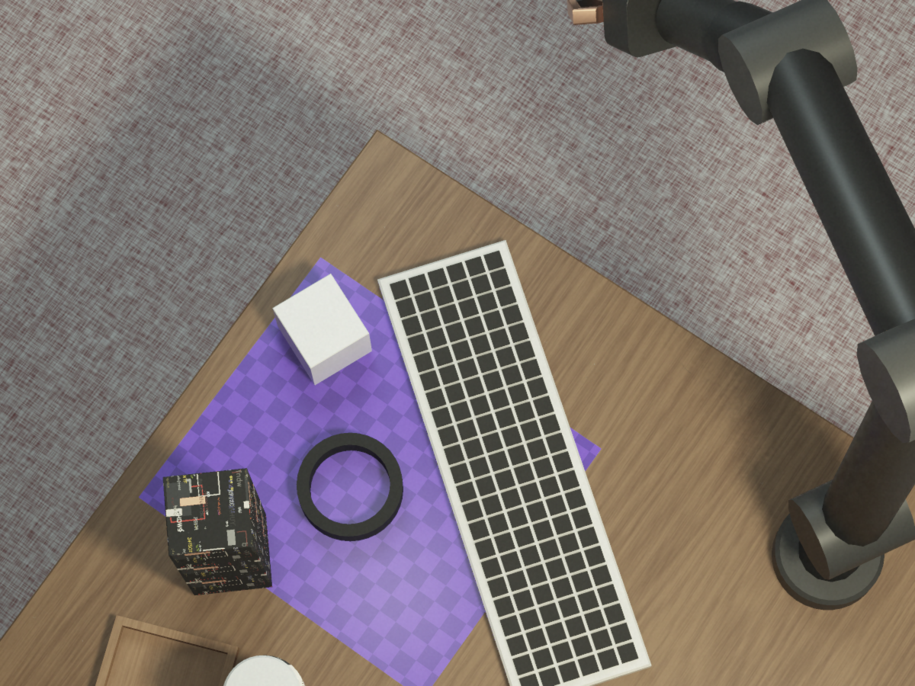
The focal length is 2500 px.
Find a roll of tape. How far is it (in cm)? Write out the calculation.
Location: (338, 447)
Endpoints: (349, 433), (349, 540)
Size in pixels = 540 - 433 = 107 px
True size: about 10.2 cm
Distance from the camera = focal length * true size / size in pixels = 2500 * 10.2 / 107 = 238.3 cm
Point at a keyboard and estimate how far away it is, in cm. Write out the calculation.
Location: (512, 472)
Endpoints: (447, 495), (578, 452)
Size in pixels = sqrt((578 - 447)^2 + (495 - 452)^2) = 138 px
True size: about 13.0 cm
Distance from the camera = focal length * true size / size in pixels = 2500 * 13.0 / 138 = 235.5 cm
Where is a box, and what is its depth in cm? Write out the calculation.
Location: (322, 329)
Endpoints: (300, 292), (345, 366)
Size in pixels = sqrt((345 - 300)^2 + (366 - 292)^2) = 87 px
True size: about 8.3 cm
Distance from the camera = focal length * true size / size in pixels = 2500 * 8.3 / 87 = 238.5 cm
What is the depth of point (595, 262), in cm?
307.8
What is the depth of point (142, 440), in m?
3.024
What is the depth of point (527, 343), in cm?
238.7
